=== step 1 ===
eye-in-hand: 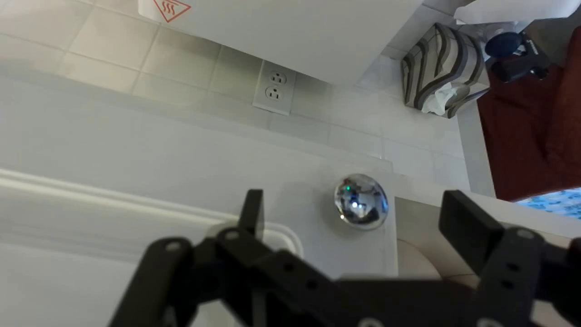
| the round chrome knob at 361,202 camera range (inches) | 7.3 |
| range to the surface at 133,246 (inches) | 6.1 |
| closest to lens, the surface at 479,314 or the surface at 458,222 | surface at 479,314 |
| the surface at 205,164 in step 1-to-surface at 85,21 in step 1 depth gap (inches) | 15.5 |
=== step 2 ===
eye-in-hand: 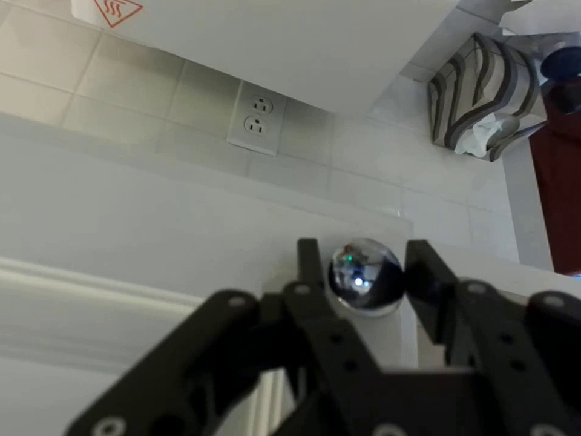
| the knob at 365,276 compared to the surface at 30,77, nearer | knob at 365,276 |
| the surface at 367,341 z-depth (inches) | 6.8 |
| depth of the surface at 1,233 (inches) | 6.0 |
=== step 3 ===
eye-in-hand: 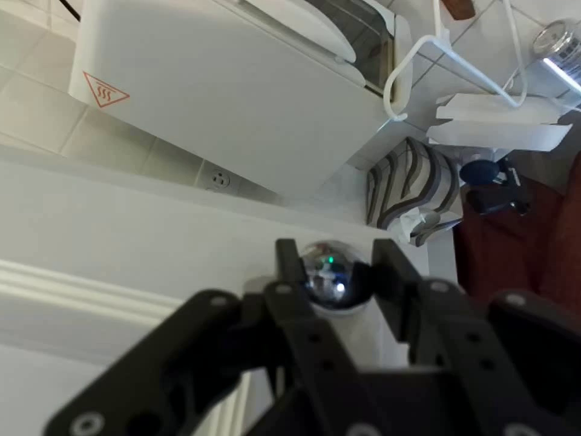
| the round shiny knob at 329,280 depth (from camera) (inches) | 6.9 |
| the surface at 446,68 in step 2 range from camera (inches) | 27.8 |
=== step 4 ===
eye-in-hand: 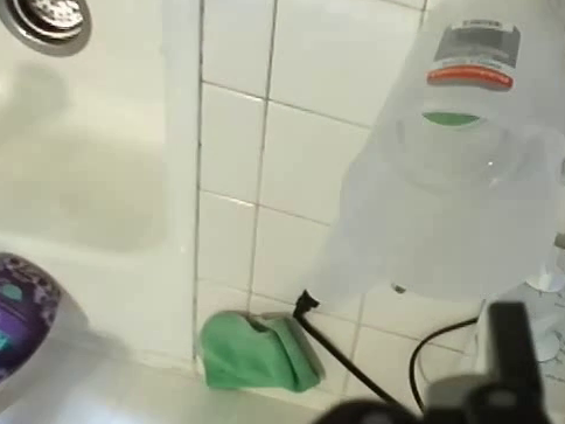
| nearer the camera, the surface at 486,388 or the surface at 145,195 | surface at 486,388 |
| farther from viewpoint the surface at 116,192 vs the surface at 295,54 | surface at 116,192 |
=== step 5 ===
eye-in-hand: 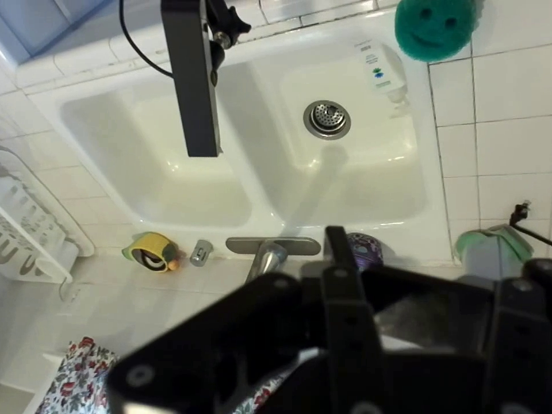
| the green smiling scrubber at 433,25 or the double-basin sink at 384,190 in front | green smiling scrubber |
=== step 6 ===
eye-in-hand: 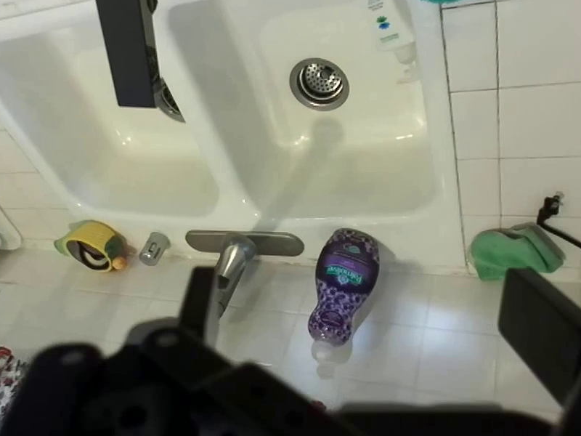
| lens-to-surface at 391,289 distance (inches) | 38.3 |
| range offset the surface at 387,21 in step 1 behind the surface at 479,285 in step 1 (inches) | 14.5 |
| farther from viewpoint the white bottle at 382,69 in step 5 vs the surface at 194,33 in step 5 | white bottle at 382,69 in step 5 |
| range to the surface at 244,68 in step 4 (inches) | 28.3 |
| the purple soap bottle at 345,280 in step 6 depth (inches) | 34.6 |
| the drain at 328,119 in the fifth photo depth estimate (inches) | 39.7 |
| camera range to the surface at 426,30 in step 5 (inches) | 21.5 |
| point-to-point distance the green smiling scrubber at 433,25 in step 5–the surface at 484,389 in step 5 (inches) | 21.9 |
